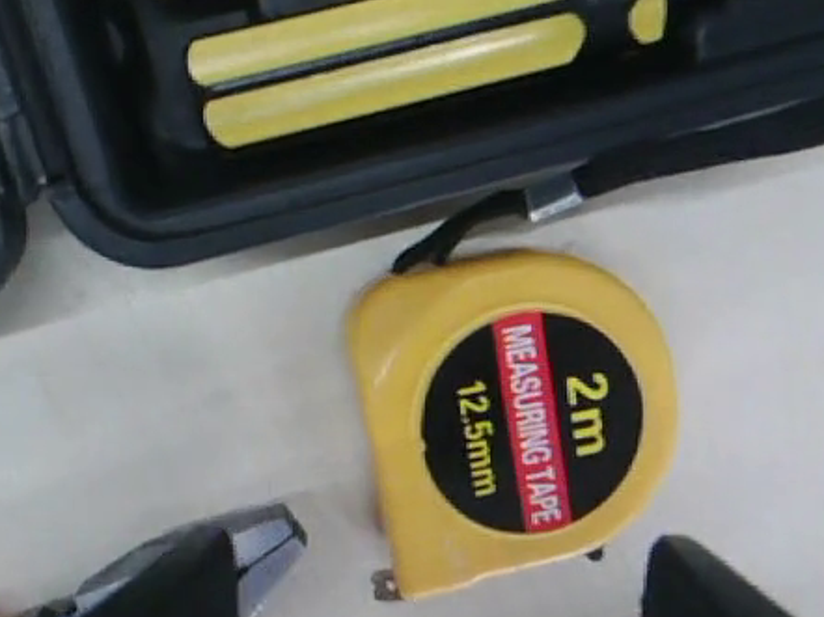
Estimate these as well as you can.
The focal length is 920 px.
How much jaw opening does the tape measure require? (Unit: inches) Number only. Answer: 2.2
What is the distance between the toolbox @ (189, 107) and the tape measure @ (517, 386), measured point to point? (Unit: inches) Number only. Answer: 2.8
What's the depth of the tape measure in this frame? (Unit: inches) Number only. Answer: 6.4
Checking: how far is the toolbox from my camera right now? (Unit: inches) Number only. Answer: 5.7
